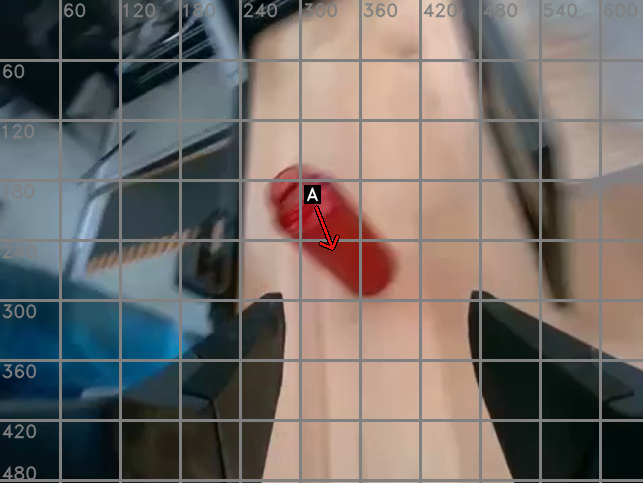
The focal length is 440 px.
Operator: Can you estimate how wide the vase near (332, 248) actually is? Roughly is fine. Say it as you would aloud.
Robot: forty-seven millimetres
